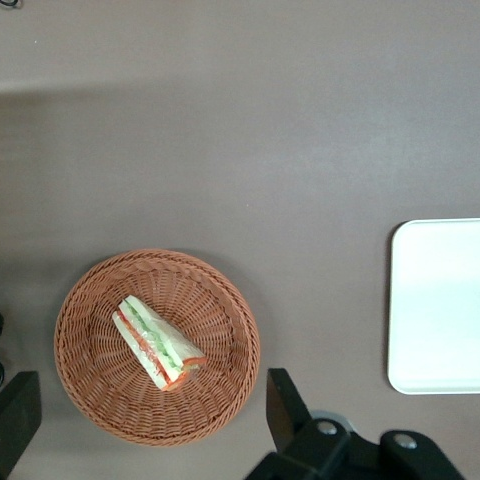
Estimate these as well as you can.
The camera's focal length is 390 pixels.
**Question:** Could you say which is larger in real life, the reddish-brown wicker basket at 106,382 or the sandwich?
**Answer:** the reddish-brown wicker basket

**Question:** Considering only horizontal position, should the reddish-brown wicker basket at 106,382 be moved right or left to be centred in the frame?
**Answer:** right

